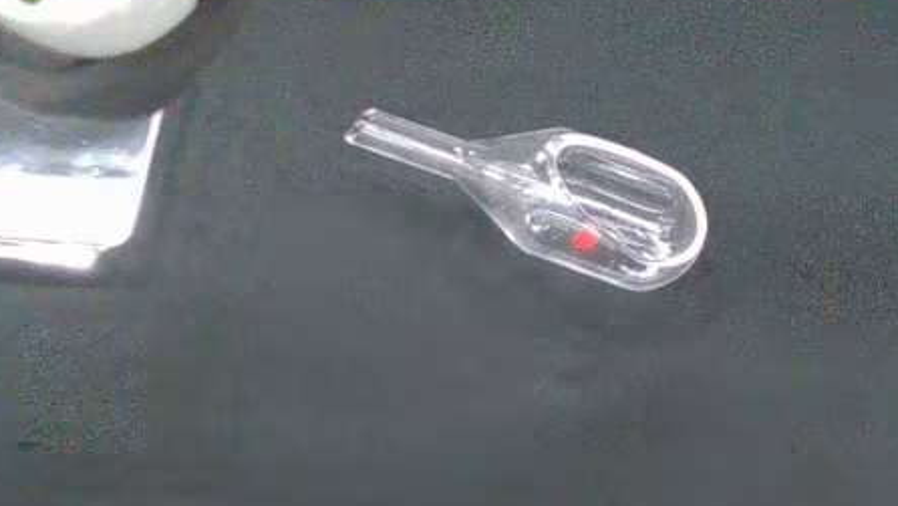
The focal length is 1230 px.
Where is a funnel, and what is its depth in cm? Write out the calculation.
Position in the image: (580, 200)
Opposite edges: (361, 119), (702, 247)
Apparent size = √((702 − 361)² + (247 − 119)²) = 364 px
Real size ≈ 10.8 cm
Distance from the camera = focal length × real size ÷ apparent size = 1230 × 10.8 ÷ 364 = 36.5 cm
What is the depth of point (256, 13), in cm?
39.1
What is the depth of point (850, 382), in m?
0.333
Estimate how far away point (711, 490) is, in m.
0.316
